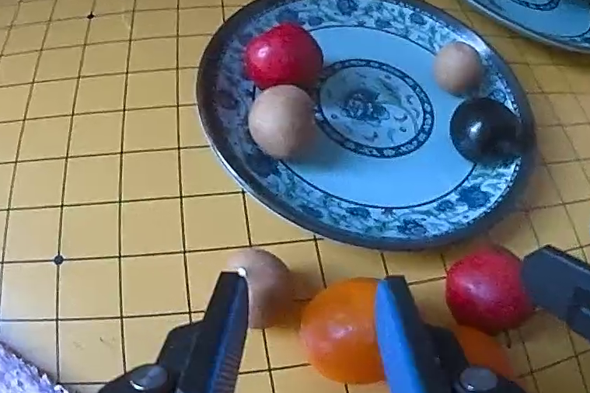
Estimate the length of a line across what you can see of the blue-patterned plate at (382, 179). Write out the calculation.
Real size ≈ 14.4 cm
Edge pixels: (211, 39), (517, 191)
Apparent size = sqrt((517 - 211)^2 + (191 - 39)^2) = 342 px
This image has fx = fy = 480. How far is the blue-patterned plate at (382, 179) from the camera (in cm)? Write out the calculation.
Depth = focal length * real size / apparent size = 480 * 14.4 / 342 = 20.2 cm
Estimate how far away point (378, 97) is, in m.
0.210
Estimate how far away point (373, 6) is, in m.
0.238
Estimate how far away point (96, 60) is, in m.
0.206
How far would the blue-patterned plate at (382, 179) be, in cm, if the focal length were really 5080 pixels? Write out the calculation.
Depth = focal length * real size / apparent size = 5080 * 14.4 / 342 = 213.9 cm
